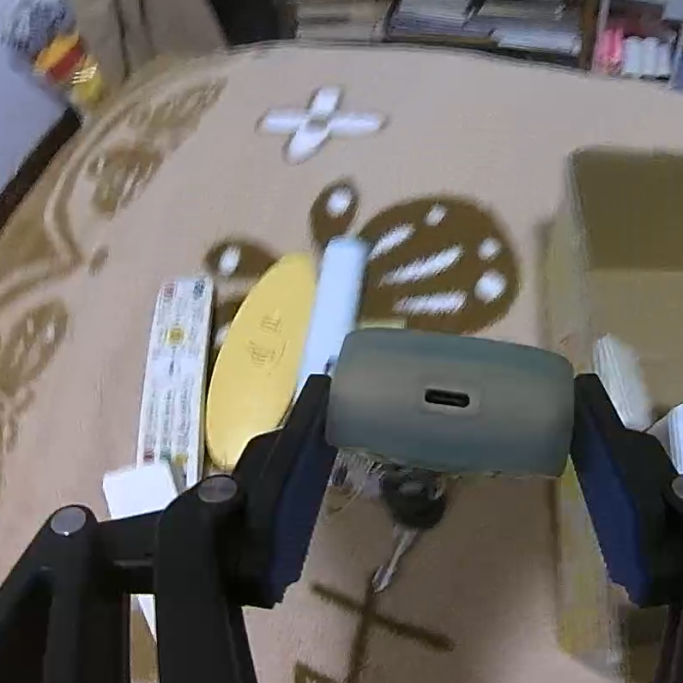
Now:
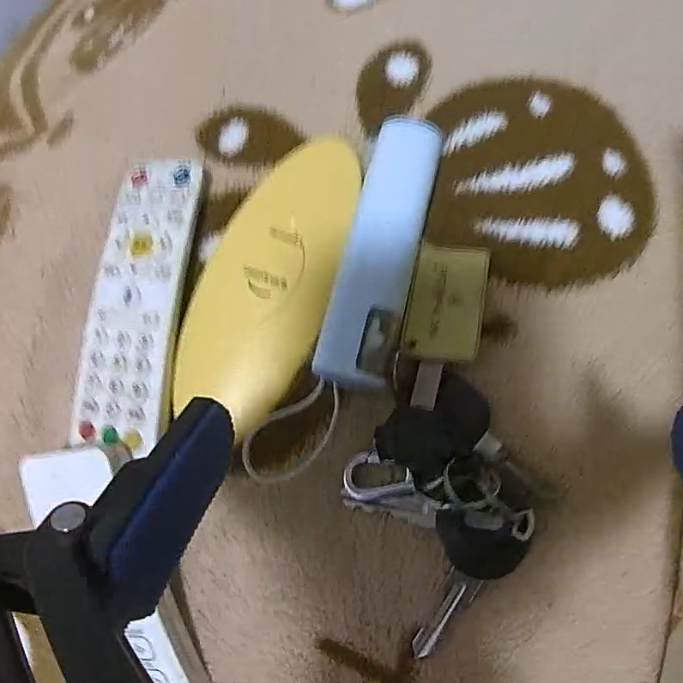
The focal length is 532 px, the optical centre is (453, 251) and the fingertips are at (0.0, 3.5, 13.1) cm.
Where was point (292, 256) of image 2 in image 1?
[276, 336]
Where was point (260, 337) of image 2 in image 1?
[260, 389]
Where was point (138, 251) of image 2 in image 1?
[175, 339]
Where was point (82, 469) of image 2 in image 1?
[150, 480]
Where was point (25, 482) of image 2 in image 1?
[107, 495]
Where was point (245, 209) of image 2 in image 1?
[243, 308]
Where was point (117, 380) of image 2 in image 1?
[168, 422]
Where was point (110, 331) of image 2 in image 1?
[161, 392]
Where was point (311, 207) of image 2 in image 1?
[286, 303]
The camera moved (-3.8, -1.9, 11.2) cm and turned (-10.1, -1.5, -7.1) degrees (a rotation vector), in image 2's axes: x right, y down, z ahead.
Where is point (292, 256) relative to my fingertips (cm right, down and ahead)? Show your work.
In image 1: (276, 336)
Lens distortion: too large to triangulate
Depth ≈ 20.7 cm
Right of the camera ≈ -6.5 cm
Down from the camera ≈ 0.2 cm
Offset = (right, down, depth) − fingertips = (-6.5, 0.2, 20.7) − (0.0, 3.5, 13.1) = (-6.5, -3.3, 7.6) cm
Between the fingers? no
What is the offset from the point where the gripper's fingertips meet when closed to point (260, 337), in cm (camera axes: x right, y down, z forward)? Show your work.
In image 1: (260, 389)
Lens distortion: too large to triangulate
Depth ≈ 19.3 cm
Right of the camera ≈ -7.4 cm
Down from the camera ≈ 3.3 cm
Offset = (right, down, depth) − fingertips = (-7.4, 3.3, 19.3) − (0.0, 3.5, 13.1) = (-7.4, -0.2, 6.2) cm
Between the fingers? no
